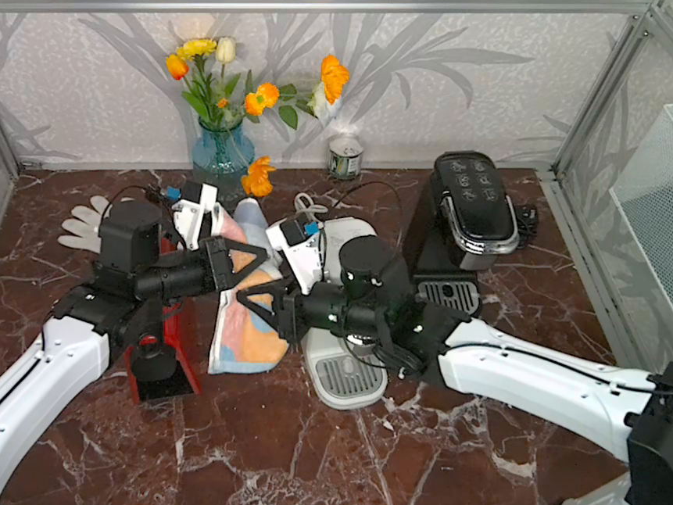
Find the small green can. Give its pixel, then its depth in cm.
(345, 155), 118.0 cm
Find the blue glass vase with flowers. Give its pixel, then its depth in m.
(222, 150), 1.068 m
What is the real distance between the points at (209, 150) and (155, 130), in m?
0.194
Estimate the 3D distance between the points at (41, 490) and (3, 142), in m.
0.696
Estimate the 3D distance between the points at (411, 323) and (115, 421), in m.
0.508
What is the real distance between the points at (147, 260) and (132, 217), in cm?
5.2
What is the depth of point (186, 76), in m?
1.012
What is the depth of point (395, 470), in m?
0.845
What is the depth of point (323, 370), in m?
0.918
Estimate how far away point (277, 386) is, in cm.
92.7
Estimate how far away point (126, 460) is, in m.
0.854
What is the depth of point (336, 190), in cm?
119.9
